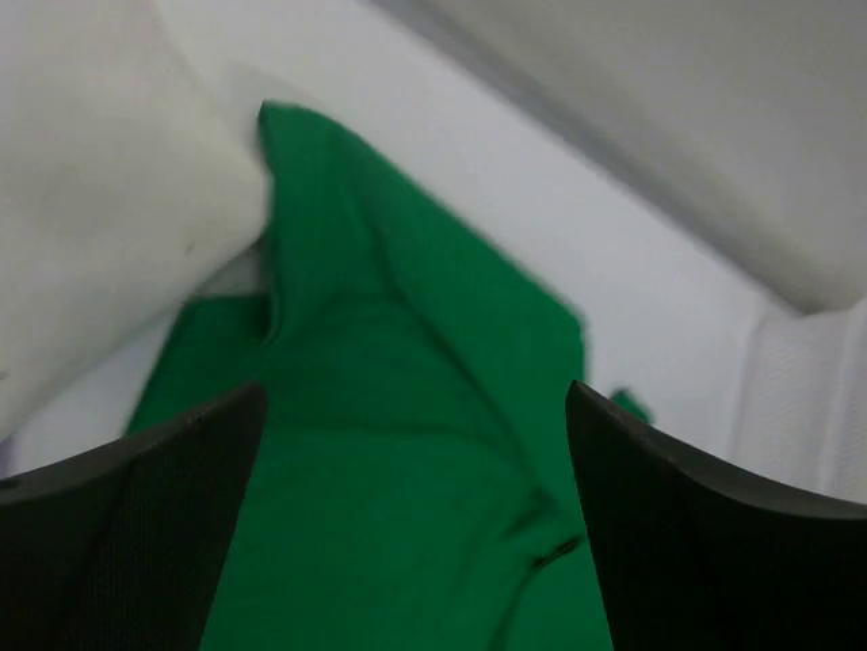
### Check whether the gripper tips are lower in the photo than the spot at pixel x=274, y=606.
No.

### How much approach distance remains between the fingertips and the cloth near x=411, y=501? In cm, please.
Approximately 4.6 cm.

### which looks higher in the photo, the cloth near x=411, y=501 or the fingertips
The fingertips.

